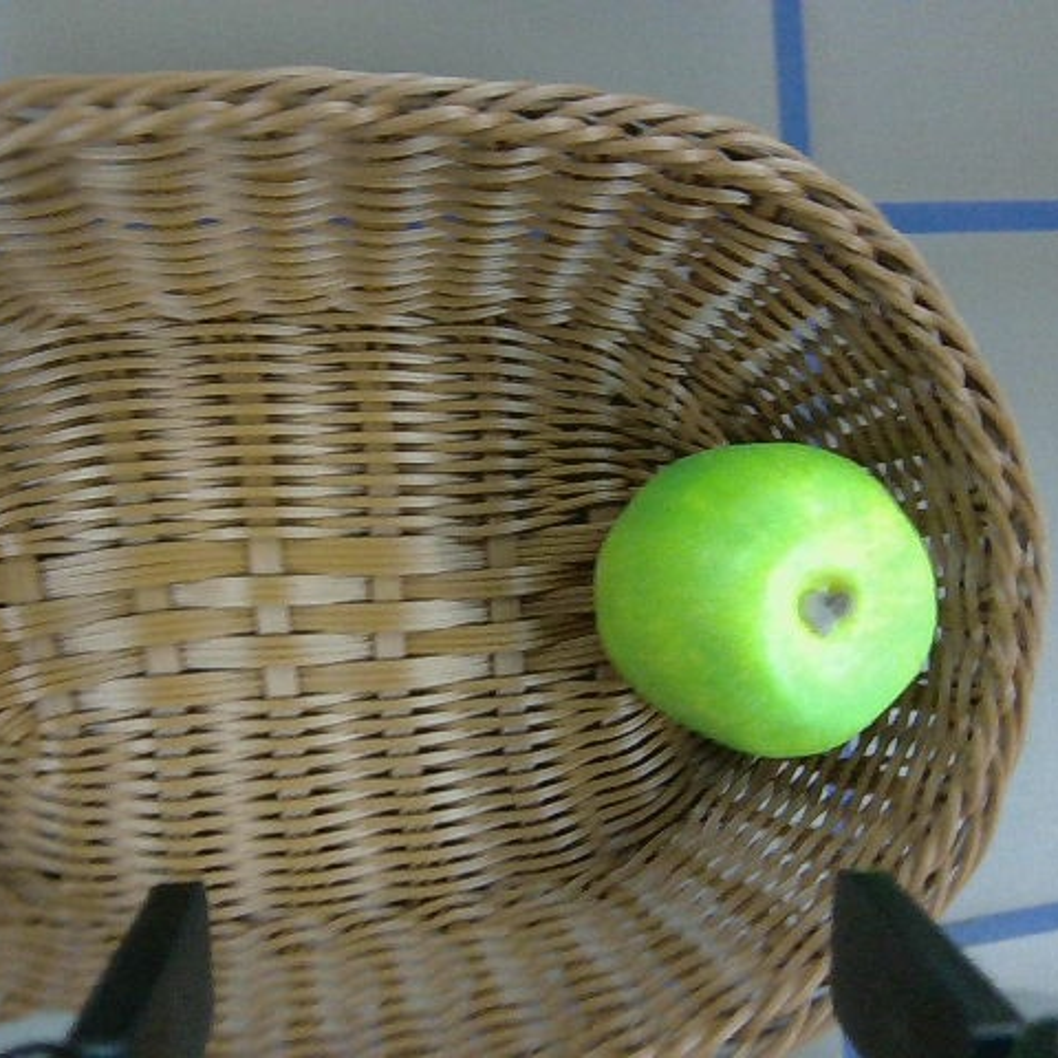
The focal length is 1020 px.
Operator: Set the gripper width for the green apple located at (x=765, y=574): how wide is it?
[a] 170 mm
[b] 80 mm
Robot: b
